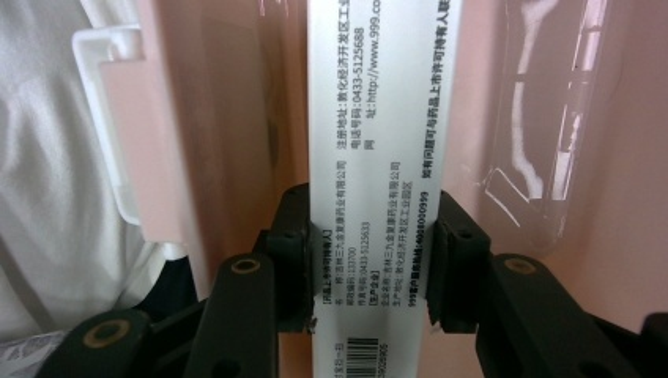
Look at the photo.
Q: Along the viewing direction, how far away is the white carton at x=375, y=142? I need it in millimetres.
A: approximately 76mm
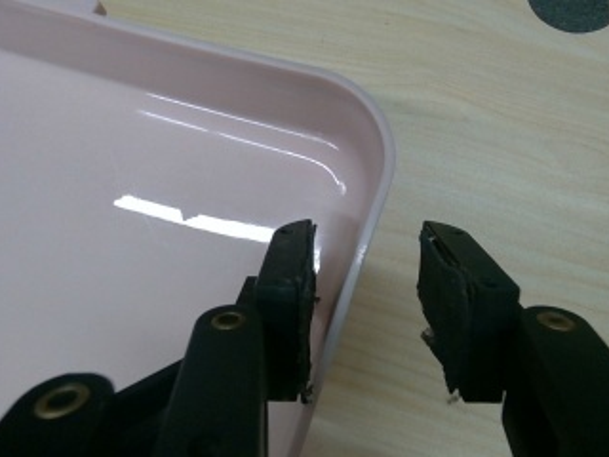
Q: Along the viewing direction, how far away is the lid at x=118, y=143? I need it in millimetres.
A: approximately 207mm
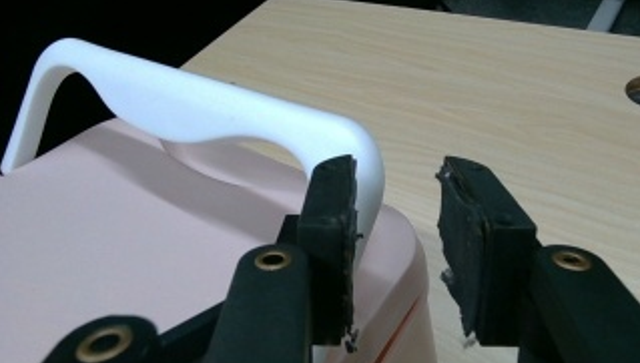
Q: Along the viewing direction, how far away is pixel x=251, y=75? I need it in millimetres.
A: approximately 555mm
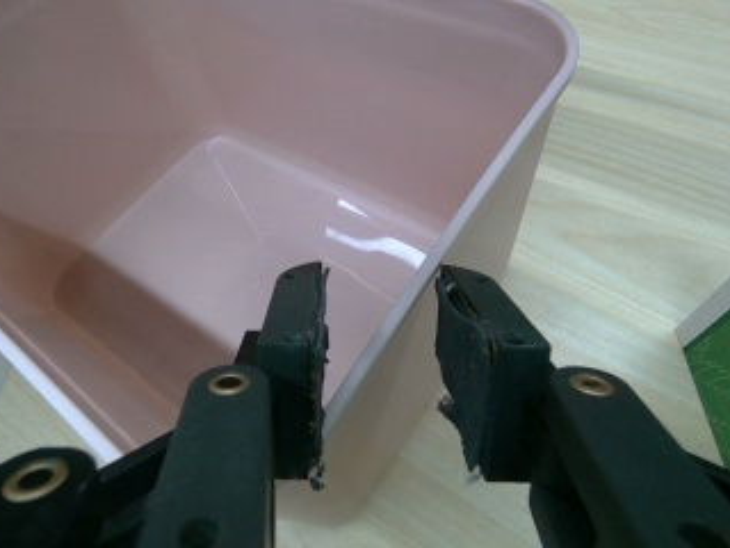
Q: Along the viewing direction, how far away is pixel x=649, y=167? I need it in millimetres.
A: approximately 268mm
